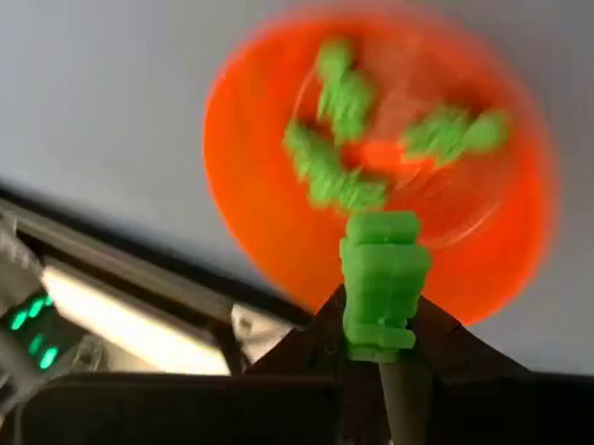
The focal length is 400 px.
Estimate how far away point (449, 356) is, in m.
0.063
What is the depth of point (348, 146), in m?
0.167
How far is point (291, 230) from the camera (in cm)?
18.2
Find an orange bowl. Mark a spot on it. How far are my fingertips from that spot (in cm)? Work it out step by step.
Where the fingertips would meet: at (345, 297), depth ≈ 11.0 cm
Orange bowl: at (479, 198), depth ≈ 15.6 cm
Ahead = object depth − fingertip depth = 15.6 − 11.0 = 4.6 cm
Right of the fingertips ≈ 5.7 cm
Down from the fingertips ≈ -3.0 cm
Total distance = √(ahead² + right² + down²) = √(4.6² + 5.7² + (-3.0)²) = 7.9 cm
